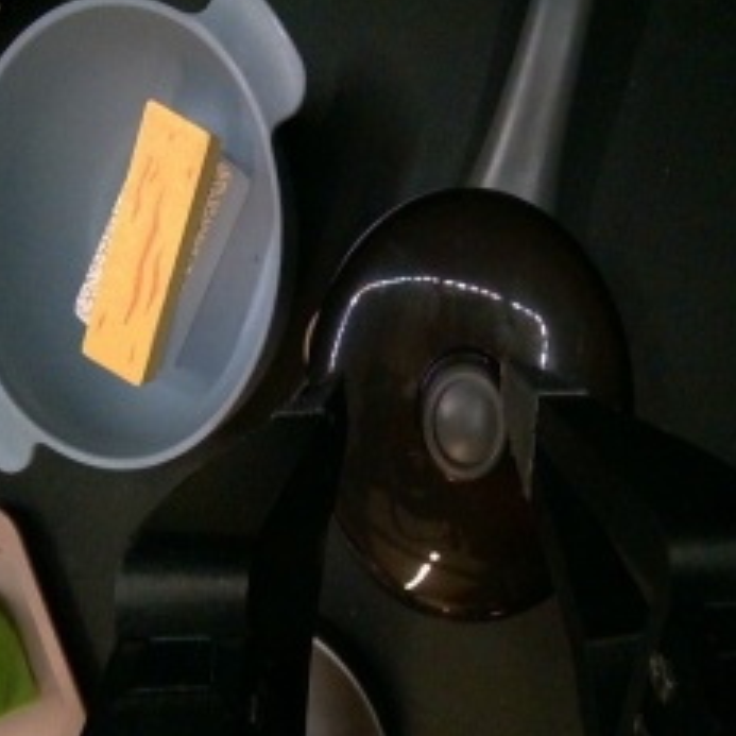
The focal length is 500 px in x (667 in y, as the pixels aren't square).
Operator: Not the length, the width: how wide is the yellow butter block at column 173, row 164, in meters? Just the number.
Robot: 0.027
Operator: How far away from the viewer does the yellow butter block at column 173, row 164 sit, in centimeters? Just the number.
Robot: 17.6
